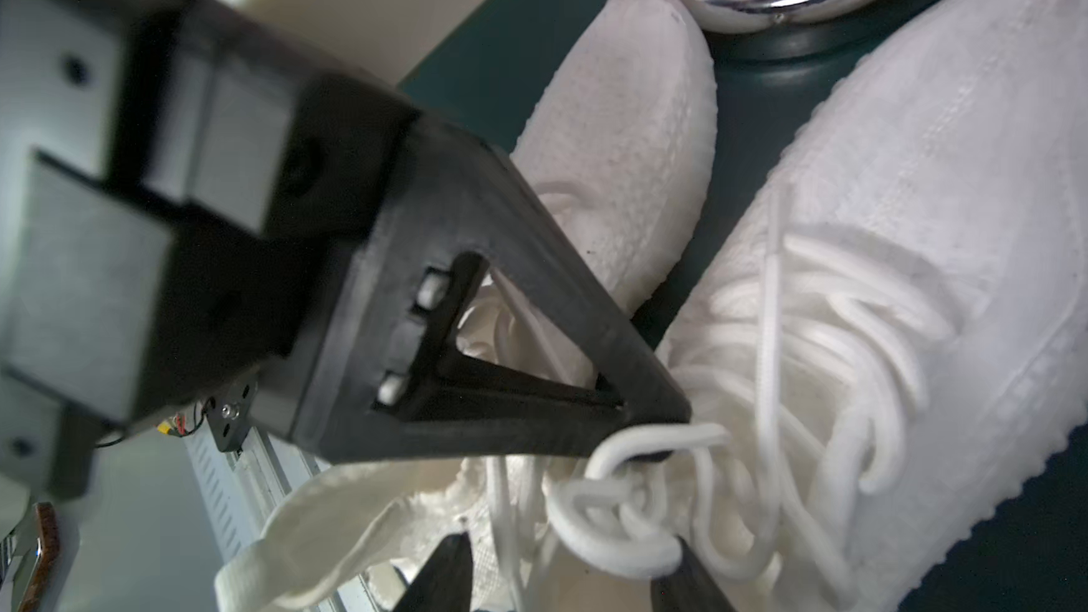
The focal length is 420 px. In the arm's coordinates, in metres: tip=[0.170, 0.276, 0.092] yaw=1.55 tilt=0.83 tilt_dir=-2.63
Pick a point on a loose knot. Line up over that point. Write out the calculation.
Loose knot: at (622, 514)
Going straight down, the gripper lands at: (562, 557)
Error right in the image ~ 0.017 m
Error up in the image ~ 0.011 m
Image right, in the arm's axes = (cos(yaw), sin(yaw)) = (cos(1.55), sin(1.55)) = (0.021, 1.000)
Image up, in the arm's axes = (-sin(yaw), cos(yaw)) = (-1.000, 0.021)
Move = error right * image right + error up * image up = 0.017 * (0.021, 1.000) + 0.011 * (-1.000, 0.021) = (-0.011, 0.017) m
Target = tip + move = (0.170, 0.276) + (-0.011, 0.017) = (0.159, 0.293) m
Distance to move = sqrt((-0.011)**2 + 0.017**2) = 0.02025 m
Already lined up (within 0.02 m)? 0.02025 >= 0.02, so no
